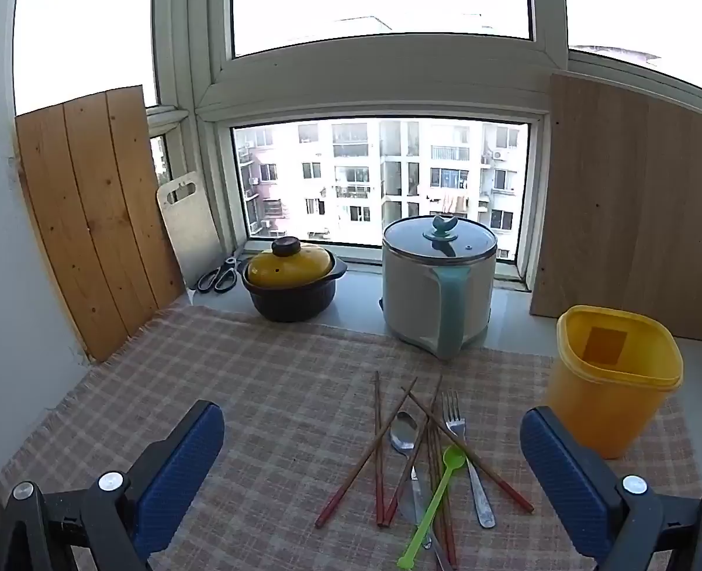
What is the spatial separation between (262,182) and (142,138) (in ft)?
1.026

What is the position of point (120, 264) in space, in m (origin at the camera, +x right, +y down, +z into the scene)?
(-0.420, -0.043, 0.559)

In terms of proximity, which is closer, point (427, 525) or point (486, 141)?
point (427, 525)

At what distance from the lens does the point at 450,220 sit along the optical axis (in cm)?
48.9

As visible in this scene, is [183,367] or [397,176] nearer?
[183,367]

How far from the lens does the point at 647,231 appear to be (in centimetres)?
44.4

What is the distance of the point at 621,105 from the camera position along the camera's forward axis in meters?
0.396

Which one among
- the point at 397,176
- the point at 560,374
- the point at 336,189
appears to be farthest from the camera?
the point at 336,189

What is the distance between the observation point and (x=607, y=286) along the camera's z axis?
503mm

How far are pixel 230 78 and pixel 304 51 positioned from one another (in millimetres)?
174

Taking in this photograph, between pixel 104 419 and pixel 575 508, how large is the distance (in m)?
0.565

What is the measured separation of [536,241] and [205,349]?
60.5 centimetres

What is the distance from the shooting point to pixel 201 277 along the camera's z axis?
76.2 cm

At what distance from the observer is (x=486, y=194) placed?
2.141ft

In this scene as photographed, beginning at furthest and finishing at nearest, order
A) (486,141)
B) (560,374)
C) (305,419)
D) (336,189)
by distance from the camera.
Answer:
1. (336,189)
2. (486,141)
3. (305,419)
4. (560,374)

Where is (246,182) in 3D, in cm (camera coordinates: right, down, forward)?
(-25.1, -24.7, 82.0)

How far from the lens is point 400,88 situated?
547 mm

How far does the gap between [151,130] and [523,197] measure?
0.757 m

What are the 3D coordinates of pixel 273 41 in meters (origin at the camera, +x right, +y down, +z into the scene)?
(-0.163, -0.495, 0.599)

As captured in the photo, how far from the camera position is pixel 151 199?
1.997 ft

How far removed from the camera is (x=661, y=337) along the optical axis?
0.289 metres

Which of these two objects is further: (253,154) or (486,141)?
(253,154)

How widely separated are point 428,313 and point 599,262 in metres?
0.319
